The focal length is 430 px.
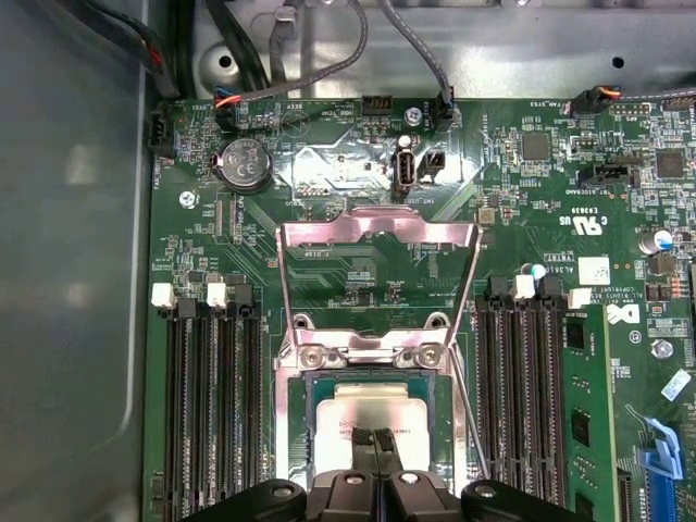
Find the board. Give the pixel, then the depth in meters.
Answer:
(544,185), 0.182 meters

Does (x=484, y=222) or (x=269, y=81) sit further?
(x=269, y=81)

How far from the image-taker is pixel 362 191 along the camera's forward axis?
181 millimetres

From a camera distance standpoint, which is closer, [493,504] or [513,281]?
[493,504]

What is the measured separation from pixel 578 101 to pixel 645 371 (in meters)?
0.116

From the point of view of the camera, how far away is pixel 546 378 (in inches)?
6.68

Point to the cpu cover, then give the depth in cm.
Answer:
(375,225), 12.3 cm

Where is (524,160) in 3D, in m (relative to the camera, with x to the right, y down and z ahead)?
(0.075, -0.045, 0.183)

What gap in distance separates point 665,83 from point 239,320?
0.222 metres

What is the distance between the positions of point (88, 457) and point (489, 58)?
9.03 inches

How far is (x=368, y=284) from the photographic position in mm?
177

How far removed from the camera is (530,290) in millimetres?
159

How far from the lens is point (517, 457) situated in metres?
0.168

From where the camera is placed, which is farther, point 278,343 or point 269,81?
point 269,81

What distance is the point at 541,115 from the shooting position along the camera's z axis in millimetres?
185

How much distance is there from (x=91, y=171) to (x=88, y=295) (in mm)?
42

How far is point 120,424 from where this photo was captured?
0.159m

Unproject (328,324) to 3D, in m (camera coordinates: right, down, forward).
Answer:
(-0.008, 0.024, 0.176)

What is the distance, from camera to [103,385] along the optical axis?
0.490 ft
